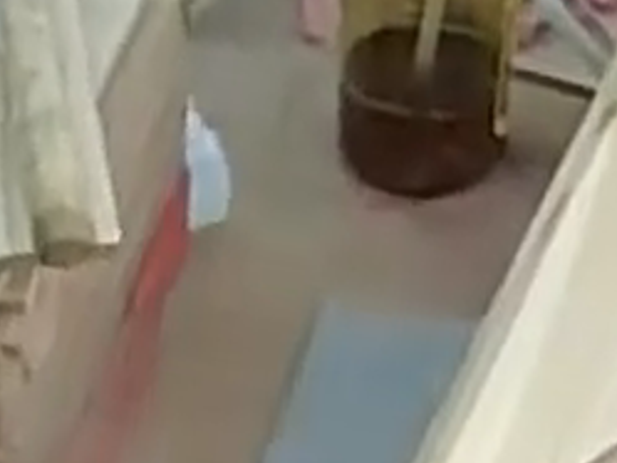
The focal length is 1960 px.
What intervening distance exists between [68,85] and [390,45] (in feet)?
1.125

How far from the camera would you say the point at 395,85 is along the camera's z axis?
1.117 m

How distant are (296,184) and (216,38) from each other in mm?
152

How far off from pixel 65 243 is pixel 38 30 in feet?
0.414

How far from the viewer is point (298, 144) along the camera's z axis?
119.0 cm

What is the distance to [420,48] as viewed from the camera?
1.113 m

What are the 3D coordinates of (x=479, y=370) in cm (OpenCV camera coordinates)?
(7.3, 5.9, 83.8)

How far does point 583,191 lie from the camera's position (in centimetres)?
91.6

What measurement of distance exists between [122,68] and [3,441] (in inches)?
7.25

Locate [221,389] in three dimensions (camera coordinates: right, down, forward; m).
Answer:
(-0.046, 0.085, 1.058)

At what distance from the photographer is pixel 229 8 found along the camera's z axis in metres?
1.313

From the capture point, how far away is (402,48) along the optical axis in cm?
111.7

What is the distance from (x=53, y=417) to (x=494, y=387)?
0.641ft

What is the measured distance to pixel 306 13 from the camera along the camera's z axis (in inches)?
51.32

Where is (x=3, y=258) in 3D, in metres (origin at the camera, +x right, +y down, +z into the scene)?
(-0.115, 0.010, 0.761)

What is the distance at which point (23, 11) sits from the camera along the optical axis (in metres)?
0.841

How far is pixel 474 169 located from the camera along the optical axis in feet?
3.724

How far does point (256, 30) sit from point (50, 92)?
498mm
